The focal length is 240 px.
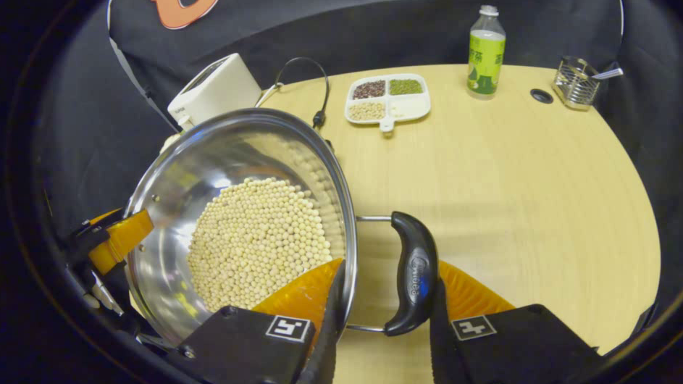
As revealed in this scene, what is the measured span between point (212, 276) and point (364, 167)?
0.888 ft

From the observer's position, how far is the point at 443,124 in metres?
0.352

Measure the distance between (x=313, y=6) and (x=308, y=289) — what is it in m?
0.643

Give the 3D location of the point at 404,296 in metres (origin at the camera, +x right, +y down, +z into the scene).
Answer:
(0.029, 0.060, 0.102)

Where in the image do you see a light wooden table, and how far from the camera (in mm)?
[516, 194], 253 mm

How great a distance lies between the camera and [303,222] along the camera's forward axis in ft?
0.655

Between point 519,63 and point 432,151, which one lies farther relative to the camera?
point 519,63

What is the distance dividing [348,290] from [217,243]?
166mm

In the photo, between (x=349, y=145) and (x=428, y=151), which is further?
(x=349, y=145)

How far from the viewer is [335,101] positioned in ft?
1.507

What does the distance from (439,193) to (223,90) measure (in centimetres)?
47.7

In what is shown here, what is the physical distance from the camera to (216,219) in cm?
22.5

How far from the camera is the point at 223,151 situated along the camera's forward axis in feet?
0.726

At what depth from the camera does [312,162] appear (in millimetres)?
177

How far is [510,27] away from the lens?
344 millimetres

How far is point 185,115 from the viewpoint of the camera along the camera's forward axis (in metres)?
0.370

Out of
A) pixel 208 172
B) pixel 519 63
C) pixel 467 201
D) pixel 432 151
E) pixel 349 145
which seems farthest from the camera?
pixel 519 63

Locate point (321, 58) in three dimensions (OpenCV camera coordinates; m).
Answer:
(-0.070, -0.414, 0.541)
